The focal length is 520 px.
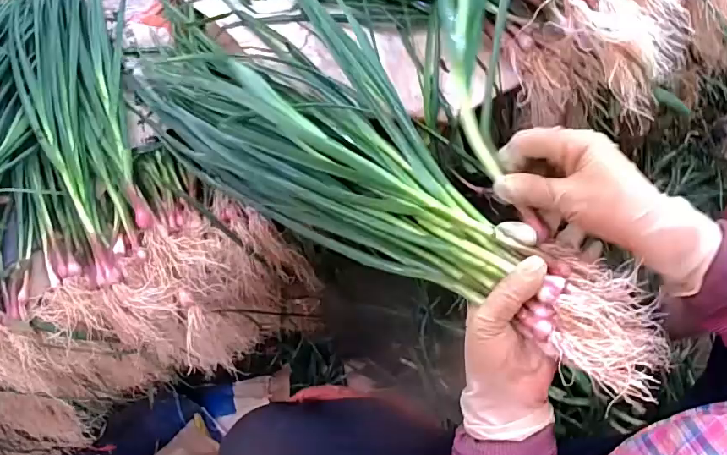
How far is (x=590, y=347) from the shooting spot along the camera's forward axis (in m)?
0.31

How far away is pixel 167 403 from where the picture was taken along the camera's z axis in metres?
0.71

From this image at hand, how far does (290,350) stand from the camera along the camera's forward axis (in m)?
0.76

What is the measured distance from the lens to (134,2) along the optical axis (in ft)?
2.09

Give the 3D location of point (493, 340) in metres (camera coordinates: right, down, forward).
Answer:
(0.088, 0.078, 0.344)

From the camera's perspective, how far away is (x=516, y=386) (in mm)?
349

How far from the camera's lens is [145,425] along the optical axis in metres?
0.71

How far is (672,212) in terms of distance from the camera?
30.3 centimetres

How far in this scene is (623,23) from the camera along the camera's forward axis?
353 millimetres

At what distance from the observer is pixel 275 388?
28.96 inches
